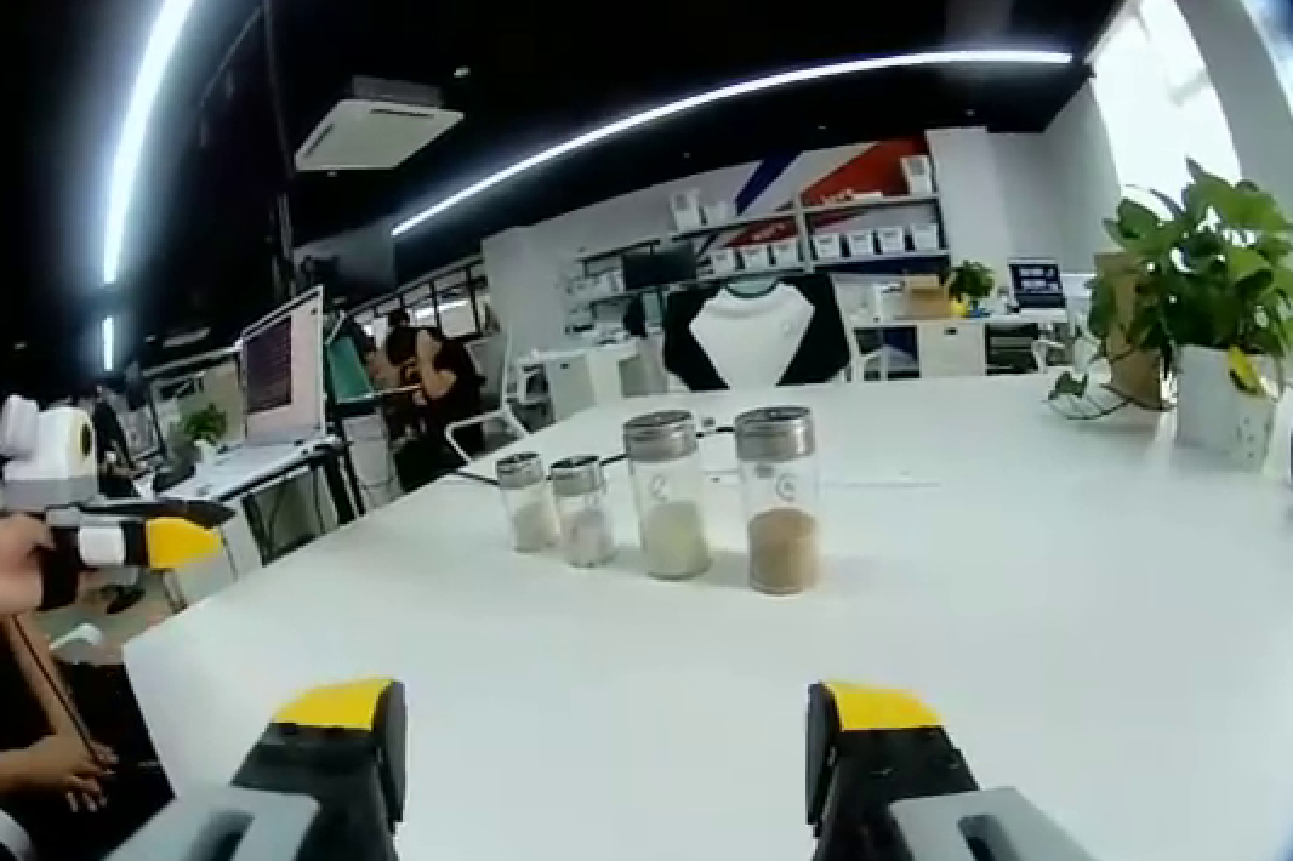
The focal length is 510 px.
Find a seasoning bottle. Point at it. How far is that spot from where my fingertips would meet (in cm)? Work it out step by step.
Where the fingertips would meet: at (647, 666), depth ≈ 12.8 cm
Seasoning bottle: at (656, 437), depth ≈ 36.1 cm
Forward = object depth − fingertip depth = 36.1 − 12.8 = 23.3 cm
Right of the fingertips ≈ 2.5 cm
Down from the fingertips ≈ -7.0 cm
Distance = √(forward² + right² + down²) = √(23.3² + 2.5² + (-7.0)²) = 24.5 cm
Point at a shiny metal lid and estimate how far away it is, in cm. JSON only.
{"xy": [770, 435], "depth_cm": 31.0}
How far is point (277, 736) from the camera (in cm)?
7.2
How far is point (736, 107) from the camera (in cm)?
404.7
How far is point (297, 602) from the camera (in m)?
0.44
